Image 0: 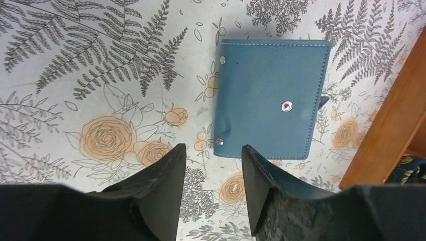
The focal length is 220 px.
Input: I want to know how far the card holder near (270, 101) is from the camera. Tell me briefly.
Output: 18.1 cm from the camera.
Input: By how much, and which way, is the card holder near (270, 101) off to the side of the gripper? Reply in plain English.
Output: 4.7 cm to the right to line up with the card holder near (270, 101).
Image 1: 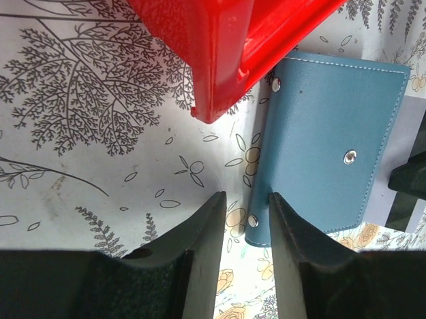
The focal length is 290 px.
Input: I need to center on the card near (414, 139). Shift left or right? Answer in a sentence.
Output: Pretty sure it's right.
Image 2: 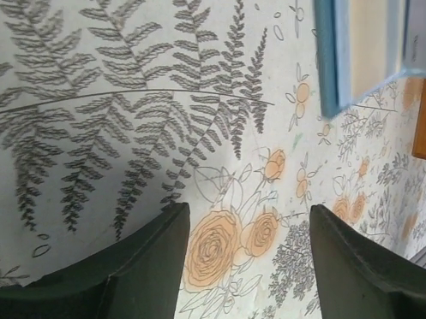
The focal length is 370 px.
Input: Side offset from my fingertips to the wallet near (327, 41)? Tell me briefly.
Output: From here, 4.2 cm to the right.
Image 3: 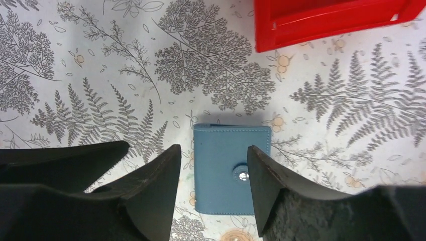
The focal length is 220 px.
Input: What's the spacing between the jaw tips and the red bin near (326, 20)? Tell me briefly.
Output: About 12.5 cm straight-line.
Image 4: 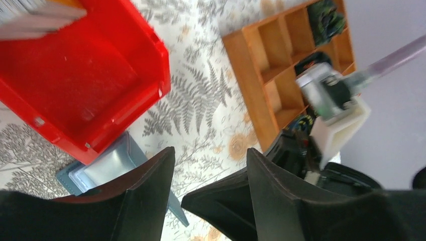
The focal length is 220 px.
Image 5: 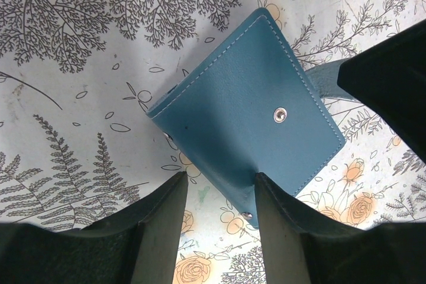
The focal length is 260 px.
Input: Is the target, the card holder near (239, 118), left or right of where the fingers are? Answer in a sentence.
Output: It's right for the card holder near (239, 118).
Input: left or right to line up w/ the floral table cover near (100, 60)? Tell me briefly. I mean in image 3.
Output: Left for the floral table cover near (100, 60).
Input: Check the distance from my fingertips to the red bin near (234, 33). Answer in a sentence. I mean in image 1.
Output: I'd put it at 10.8 cm.
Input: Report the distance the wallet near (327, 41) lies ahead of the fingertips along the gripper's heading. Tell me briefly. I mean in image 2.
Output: 10.3 cm in the pointing direction.
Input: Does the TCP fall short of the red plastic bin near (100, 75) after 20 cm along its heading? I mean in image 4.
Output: no
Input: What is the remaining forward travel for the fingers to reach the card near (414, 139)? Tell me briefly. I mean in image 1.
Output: 3.6 cm more.
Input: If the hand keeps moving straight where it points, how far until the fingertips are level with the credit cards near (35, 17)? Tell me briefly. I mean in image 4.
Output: Roughly 7.7 cm ahead of the tips.
